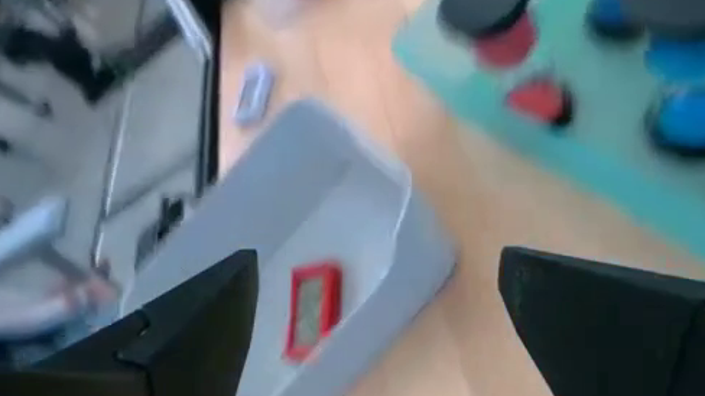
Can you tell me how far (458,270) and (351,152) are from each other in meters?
0.116

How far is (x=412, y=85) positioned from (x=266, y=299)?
202 millimetres

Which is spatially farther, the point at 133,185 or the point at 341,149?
the point at 133,185

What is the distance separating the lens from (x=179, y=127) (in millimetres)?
570

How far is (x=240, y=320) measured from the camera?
9.3 centimetres

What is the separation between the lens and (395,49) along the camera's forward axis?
40.4cm

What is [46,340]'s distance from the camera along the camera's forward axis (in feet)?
2.616

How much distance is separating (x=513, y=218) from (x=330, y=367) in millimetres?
135

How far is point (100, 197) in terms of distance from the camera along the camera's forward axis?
2571 mm

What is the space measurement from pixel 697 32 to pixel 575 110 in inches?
4.81

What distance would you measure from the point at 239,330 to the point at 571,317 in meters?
0.061

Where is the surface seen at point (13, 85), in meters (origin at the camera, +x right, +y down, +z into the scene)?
(-2.773, -0.916, 3.722)

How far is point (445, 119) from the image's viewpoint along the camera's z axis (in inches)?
13.39

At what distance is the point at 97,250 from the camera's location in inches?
90.72

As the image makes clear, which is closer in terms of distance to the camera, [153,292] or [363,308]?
[363,308]

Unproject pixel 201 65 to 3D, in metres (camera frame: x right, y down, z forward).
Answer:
(-0.200, -0.175, 0.613)

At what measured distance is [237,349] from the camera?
0.299 feet

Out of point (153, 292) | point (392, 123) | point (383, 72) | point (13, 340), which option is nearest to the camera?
point (153, 292)

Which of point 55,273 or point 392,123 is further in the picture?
point 55,273

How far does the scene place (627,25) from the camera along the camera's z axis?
27.8 cm

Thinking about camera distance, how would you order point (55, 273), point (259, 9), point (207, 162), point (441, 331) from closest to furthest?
1. point (441, 331)
2. point (207, 162)
3. point (259, 9)
4. point (55, 273)

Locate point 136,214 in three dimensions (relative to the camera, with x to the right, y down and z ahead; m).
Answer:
(-1.048, 0.080, 2.245)

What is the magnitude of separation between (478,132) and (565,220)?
3.44 inches
